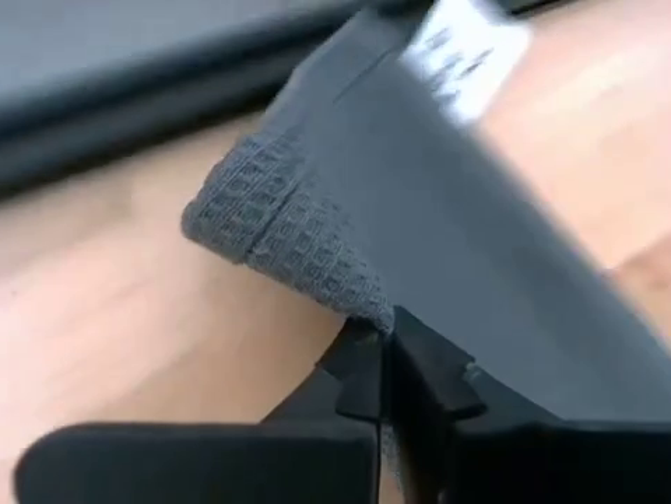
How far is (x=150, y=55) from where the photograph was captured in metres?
0.135

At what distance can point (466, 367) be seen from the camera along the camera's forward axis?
0.073 metres

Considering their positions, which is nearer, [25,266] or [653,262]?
[25,266]

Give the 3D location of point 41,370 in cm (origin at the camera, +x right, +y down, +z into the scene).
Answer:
(-8.2, 3.3, 12.5)

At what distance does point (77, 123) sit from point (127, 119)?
1.3cm

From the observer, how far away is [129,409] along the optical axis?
0.129 m

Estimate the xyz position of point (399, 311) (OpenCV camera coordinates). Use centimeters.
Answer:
(1.4, 1.3, 9.9)

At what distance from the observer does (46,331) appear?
0.128m

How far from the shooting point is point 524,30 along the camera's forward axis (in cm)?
19.7

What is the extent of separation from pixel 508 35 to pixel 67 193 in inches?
7.12

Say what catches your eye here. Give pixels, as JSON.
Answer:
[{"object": "towel", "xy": [446, 252]}]

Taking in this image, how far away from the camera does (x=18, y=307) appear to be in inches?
4.99

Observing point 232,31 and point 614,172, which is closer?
point 232,31

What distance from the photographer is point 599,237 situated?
0.186 m

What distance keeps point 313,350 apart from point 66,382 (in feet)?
0.235

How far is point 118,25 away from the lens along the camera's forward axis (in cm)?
14.0

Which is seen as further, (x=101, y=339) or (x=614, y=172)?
(x=614, y=172)
